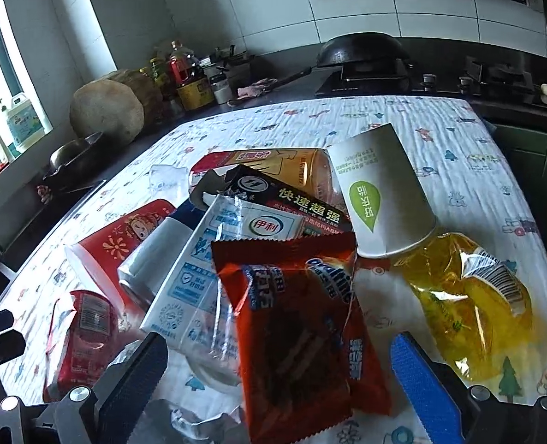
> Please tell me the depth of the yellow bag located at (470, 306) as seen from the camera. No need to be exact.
Approximately 12 centimetres.
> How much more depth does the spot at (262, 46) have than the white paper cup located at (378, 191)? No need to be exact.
Approximately 87 centimetres.
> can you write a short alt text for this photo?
a gripper reaches toward a pile of empty packaging and cups on a patterned tablecloth in a kitchen.
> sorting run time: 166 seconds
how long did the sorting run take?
166 seconds
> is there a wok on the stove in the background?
yes, a dark wok is sitting on the stove at the back.
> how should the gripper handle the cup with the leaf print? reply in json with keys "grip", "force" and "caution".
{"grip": "close around the sides of the cup", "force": "light", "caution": "squeezing too hard could crush it"}
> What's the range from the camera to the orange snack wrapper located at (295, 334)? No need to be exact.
Approximately 12 centimetres.
